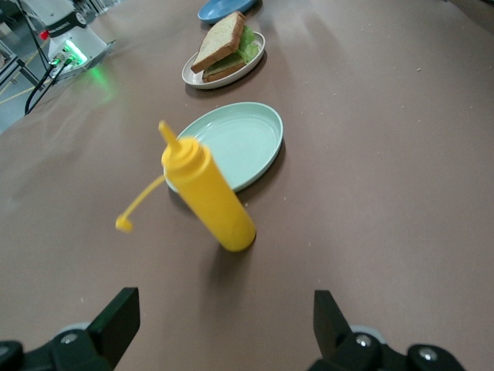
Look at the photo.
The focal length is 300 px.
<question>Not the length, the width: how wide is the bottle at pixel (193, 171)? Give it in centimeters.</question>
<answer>The bottle at pixel (193, 171): about 4.2 centimeters.</answer>
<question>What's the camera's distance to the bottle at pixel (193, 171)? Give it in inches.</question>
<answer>It's 10.1 inches away.</answer>
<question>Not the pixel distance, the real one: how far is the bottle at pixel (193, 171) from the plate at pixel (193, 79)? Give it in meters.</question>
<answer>Somewhere around 0.473 meters.</answer>
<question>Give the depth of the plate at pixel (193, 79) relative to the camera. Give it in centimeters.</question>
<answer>Approximately 66.5 centimeters.</answer>
